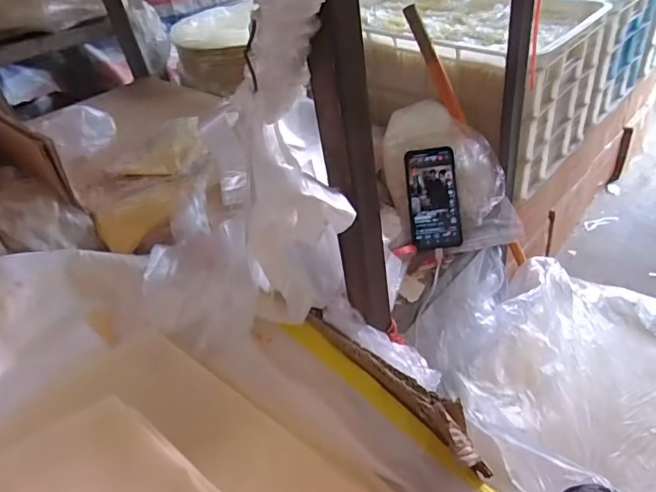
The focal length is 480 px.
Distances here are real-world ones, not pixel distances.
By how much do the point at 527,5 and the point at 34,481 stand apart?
69.6cm

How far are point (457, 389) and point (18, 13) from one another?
134.0cm

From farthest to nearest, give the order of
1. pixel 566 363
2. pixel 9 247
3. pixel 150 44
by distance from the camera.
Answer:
pixel 150 44 → pixel 9 247 → pixel 566 363

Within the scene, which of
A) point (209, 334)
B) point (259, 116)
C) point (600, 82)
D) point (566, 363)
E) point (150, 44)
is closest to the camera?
point (259, 116)

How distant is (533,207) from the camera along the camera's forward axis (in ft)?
3.698

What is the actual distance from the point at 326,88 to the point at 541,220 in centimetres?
94.8

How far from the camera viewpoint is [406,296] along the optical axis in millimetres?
650

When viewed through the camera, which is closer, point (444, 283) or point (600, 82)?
point (444, 283)

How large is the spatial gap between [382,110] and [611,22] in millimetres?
537

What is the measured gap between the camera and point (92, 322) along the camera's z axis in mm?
702

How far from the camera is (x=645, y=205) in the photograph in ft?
4.824

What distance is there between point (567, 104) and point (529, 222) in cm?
29.6

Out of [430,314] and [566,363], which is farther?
[430,314]

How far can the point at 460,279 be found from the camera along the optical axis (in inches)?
31.28

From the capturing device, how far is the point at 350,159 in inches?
17.20

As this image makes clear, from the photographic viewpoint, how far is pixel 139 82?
56.99 inches

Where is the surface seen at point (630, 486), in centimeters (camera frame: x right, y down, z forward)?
(44.7, 35.7, 65.9)

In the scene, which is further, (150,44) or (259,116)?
(150,44)

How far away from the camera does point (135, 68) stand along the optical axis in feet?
4.679

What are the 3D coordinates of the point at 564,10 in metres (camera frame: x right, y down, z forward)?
(0.515, -0.513, 0.965)

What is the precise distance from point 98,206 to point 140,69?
2.186 ft

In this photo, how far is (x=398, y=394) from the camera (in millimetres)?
499

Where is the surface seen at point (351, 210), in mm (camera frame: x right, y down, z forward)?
(24, -33, 441)
